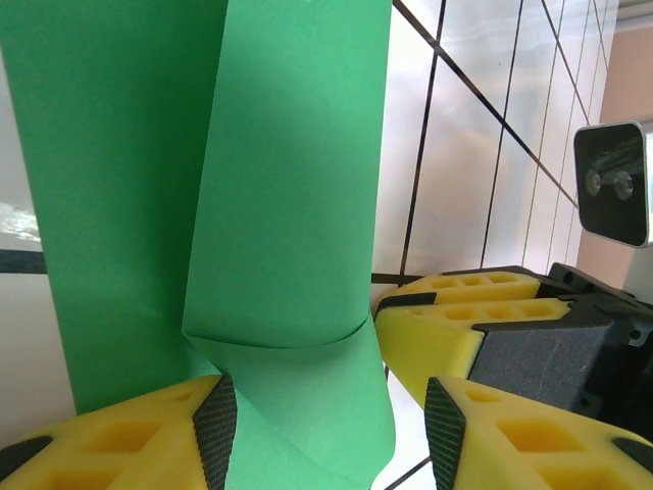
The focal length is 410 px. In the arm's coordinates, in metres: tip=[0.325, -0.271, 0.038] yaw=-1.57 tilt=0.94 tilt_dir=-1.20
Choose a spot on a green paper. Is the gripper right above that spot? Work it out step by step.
Green paper: at (112, 79)
Spot straight below the gripper: (292, 378)
Offset right in the image ≈ -0.032 m
Offset up in the image ≈ 0.068 m
Image right, in the arm's axes = (cos(yaw), sin(yaw)) = (cos(-1.57), sin(-1.57)) = (0.001, -1.000)
Image up, in the arm's axes = (-sin(yaw), cos(yaw)) = (1.000, 0.001)
Move = offset right · image right + offset up · image up = -0.032 · (0.001, -1.000) + 0.068 · (1.000, 0.001) = (0.068, 0.032) m
Target = tip + move = (0.325, -0.271) + (0.068, 0.032) = (0.393, -0.239) m
Length of the move = √(0.068² + 0.032²) = 0.075 m
Lined up (within 0.02 m)? 0.075 ≥ 0.02, so no
